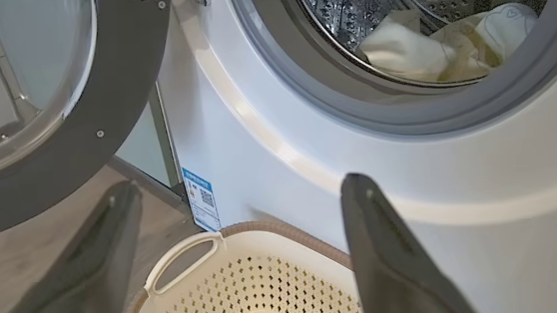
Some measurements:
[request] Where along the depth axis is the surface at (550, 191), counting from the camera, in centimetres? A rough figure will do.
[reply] about 36 centimetres
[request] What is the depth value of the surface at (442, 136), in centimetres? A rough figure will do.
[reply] about 40 centimetres
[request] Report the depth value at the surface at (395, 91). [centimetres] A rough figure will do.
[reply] about 44 centimetres
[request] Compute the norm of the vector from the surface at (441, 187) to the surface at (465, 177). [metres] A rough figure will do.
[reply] about 0.03 metres
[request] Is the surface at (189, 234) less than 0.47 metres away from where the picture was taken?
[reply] nope
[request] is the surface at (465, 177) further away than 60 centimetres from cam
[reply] nope
